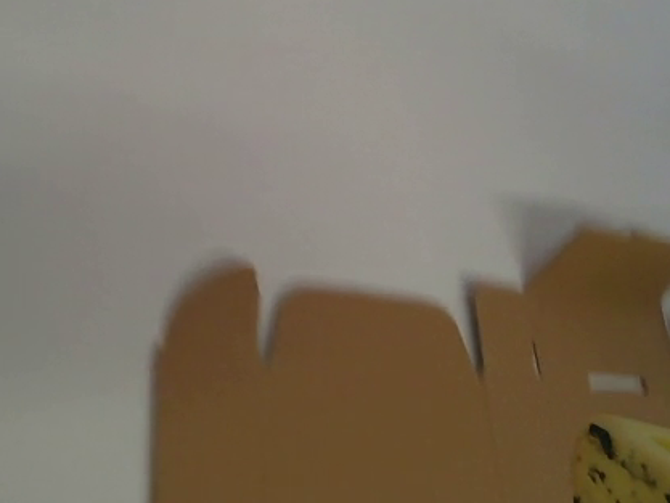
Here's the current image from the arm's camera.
[request] the cardboard at pixel 354,466 less than 0.08 m from the end effector fingertips
True or false?
[reply] false
